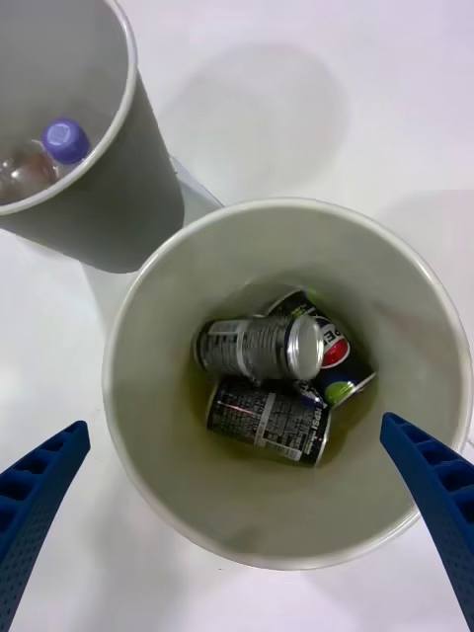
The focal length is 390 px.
the depth at the gray bin located at (118, 197)?
a. 31 cm
b. 61 cm
Answer:
a
Which of the point at (143, 399) and the point at (236, 375) is at the front, depth-wise?
a. the point at (143, 399)
b. the point at (236, 375)
Answer:
a
What depth would a depth sensor at the camera report for the can located at (262, 348)?
a. 30 cm
b. 20 cm
Answer:
a
Along the camera's optical axis, how much farther is the point at (16, 240) than the point at (441, 244)?
a. 16 cm
b. 8 cm
Answer:
b
depth of the point at (316, 257)
a. 29 cm
b. 43 cm
Answer:
a
how far away is the point at (204, 98) from the camera in this shot
a. 28 cm
b. 51 cm
c. 9 cm
d. 16 cm
Answer:
b
does the point at (193, 382) exceed 20 cm in distance from the camera
a. No
b. Yes
Answer:
b
